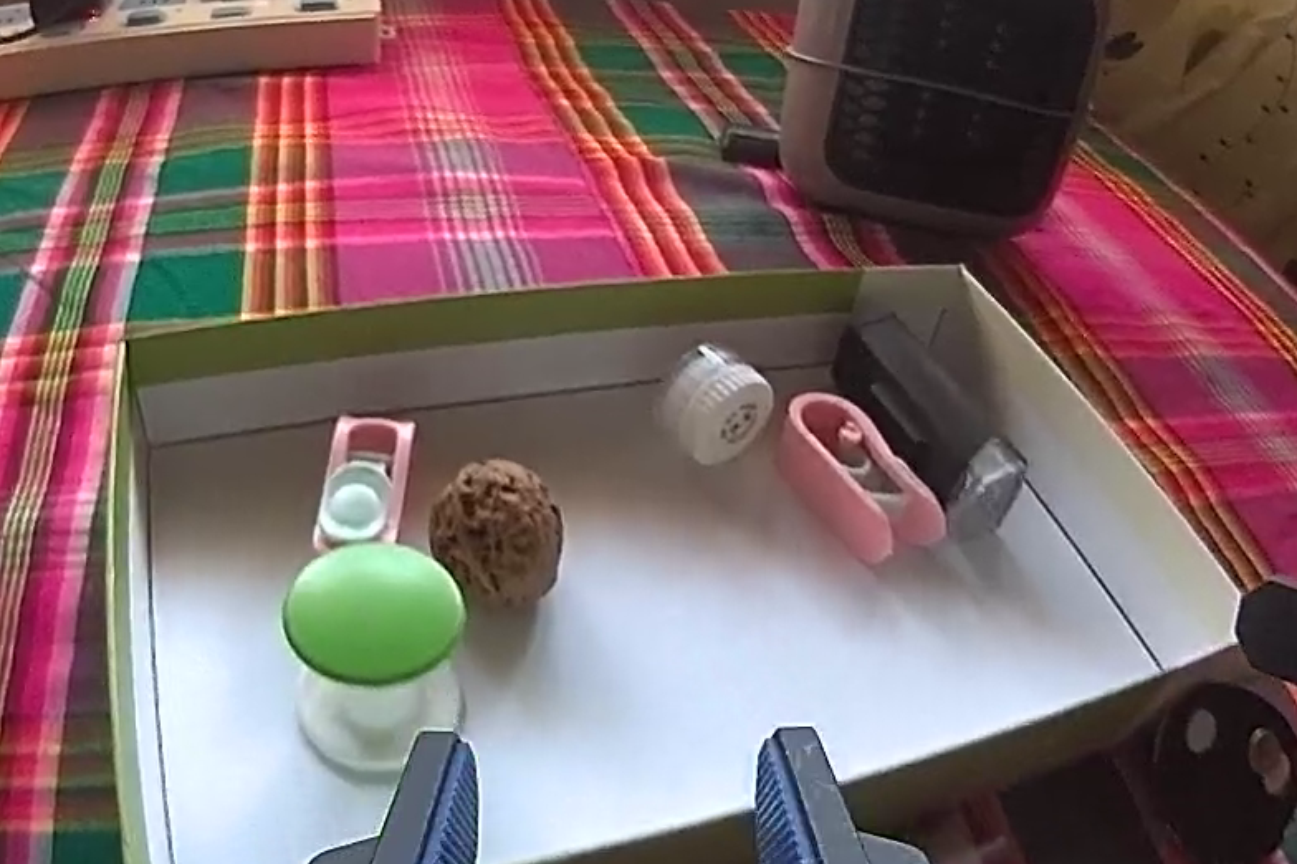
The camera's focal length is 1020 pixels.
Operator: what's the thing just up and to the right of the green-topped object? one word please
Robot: walnut
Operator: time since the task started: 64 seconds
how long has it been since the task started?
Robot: 64 seconds
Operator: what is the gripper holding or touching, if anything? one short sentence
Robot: it isn't holding anything.
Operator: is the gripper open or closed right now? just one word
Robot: open
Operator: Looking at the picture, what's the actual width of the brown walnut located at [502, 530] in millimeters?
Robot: 29 millimeters
